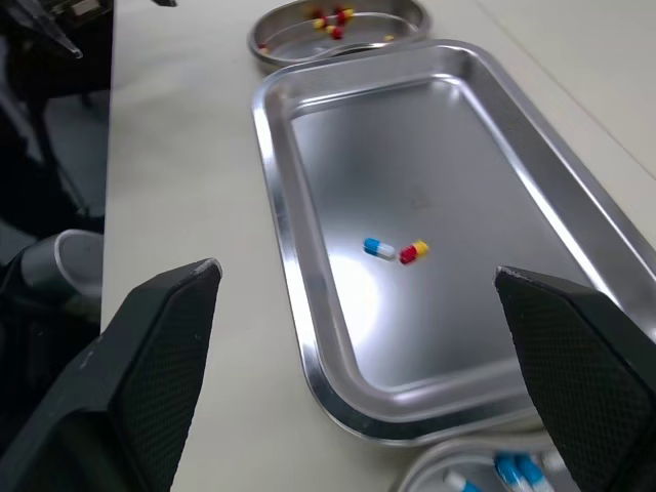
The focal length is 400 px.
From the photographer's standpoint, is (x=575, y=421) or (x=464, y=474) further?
(x=464, y=474)

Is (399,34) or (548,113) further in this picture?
(399,34)

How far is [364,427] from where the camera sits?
187 millimetres

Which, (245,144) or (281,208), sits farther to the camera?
(245,144)

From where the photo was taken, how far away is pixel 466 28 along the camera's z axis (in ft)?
1.348

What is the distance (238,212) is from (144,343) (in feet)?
0.779

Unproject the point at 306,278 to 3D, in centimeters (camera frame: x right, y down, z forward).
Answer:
(-1.4, 1.8, 24.3)

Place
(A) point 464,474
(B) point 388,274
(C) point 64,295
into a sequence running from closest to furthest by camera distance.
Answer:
(A) point 464,474 → (B) point 388,274 → (C) point 64,295

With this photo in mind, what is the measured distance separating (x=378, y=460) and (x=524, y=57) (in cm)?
37.4

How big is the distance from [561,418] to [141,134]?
0.369 m

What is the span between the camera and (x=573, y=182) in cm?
26.2

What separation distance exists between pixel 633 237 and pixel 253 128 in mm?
284

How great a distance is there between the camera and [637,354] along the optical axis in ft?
0.202

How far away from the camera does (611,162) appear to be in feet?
0.969

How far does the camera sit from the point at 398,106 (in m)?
0.346

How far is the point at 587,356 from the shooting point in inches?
2.66

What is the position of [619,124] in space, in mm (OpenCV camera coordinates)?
(233, -99, 318)

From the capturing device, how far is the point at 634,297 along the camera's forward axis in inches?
8.84

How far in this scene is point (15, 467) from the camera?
4.9 cm

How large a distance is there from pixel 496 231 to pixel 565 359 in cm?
21.0

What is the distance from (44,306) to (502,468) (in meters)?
0.410

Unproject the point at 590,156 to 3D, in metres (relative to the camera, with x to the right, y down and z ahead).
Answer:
(0.198, -0.070, 0.300)

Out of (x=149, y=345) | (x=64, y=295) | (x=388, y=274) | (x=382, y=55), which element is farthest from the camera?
(x=64, y=295)
